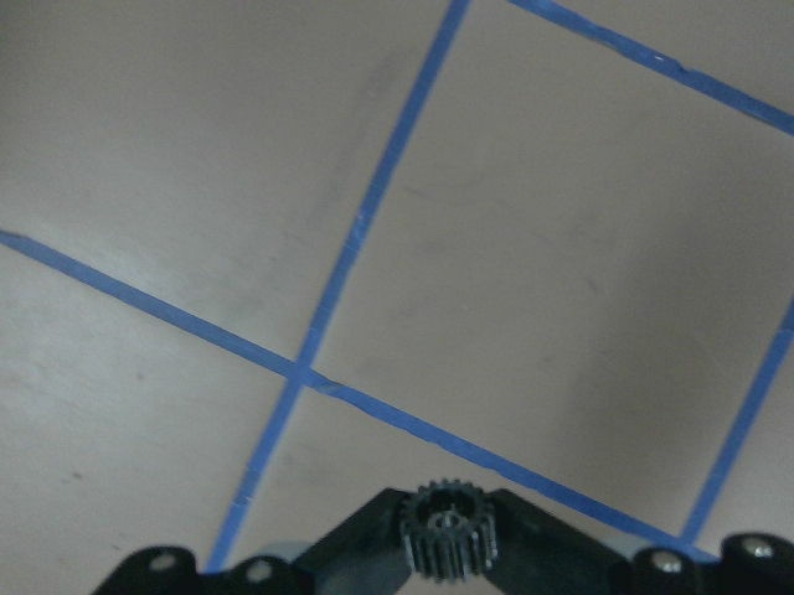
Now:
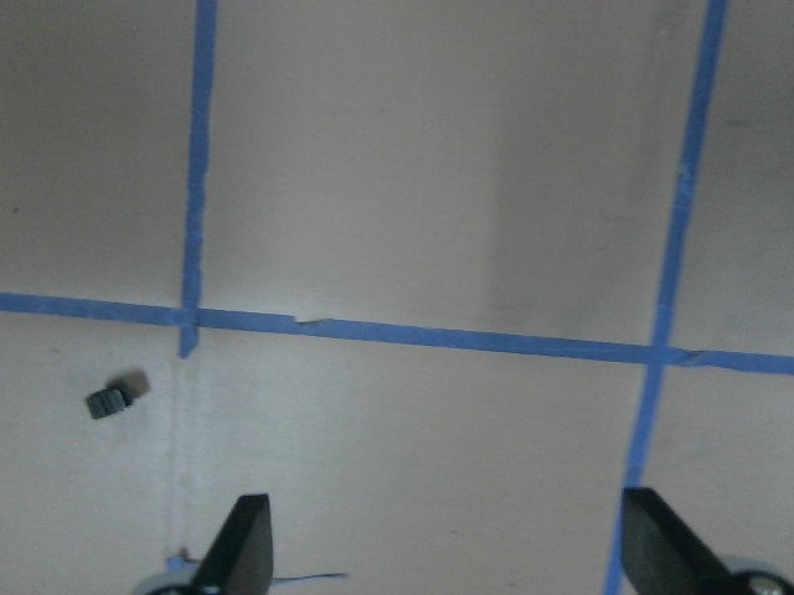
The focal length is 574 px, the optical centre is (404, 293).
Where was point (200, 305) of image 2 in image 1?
out of view
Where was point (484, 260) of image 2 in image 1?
[171, 239]
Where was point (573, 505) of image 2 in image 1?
[190, 488]
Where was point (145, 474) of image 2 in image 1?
out of view
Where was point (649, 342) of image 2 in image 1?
[294, 358]
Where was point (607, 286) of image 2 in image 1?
[270, 297]
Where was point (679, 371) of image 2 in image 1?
[314, 394]
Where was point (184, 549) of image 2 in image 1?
out of view
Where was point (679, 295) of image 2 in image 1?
[330, 325]
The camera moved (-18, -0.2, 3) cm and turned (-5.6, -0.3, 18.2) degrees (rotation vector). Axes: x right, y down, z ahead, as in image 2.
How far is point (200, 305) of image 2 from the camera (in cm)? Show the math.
In image 1: out of view, so can't triangulate
Depth ≈ 29.9 cm
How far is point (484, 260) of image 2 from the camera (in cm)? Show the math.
In image 1: (171, 239)
Lens distortion: small
Without the rotation = (171, 239) rotated by (5.6, 0.3, -18.2) degrees = (159, 259)
Parallax in x = 159 − 484 = -325 px
Pixels from centre = 159 − 404 = -245 px
Depth = (focal length × move right − pixels from centre × move ahead) ÷ parallax = (574 × (-18) − (-245) × 3) ÷ (-325) = (-10332 − (-735)) ÷ (-325) = -9597 ÷ (-325) = 29.5 cm
